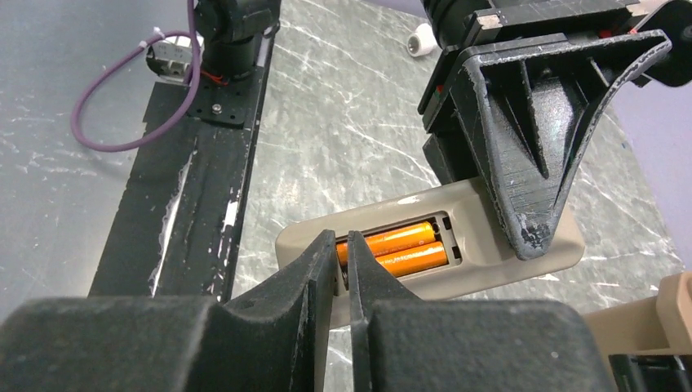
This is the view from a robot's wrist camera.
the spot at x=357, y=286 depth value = 8.7 cm
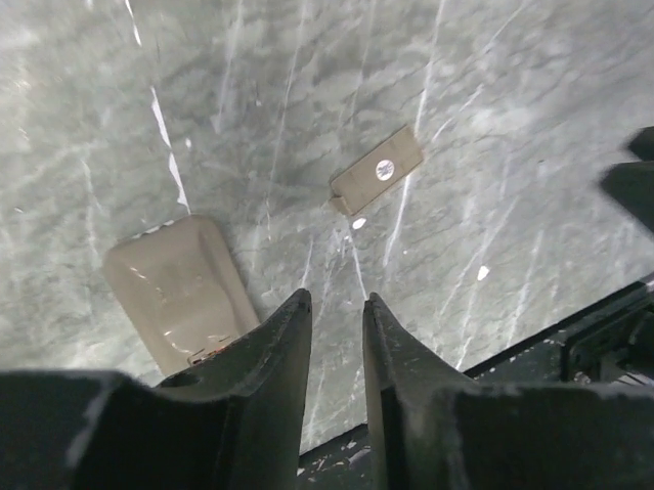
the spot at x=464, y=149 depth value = 26.1 cm
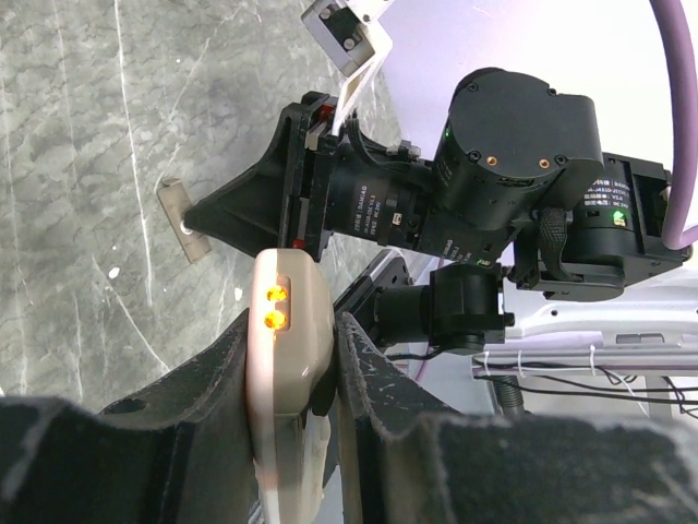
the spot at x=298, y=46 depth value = 49.0 cm
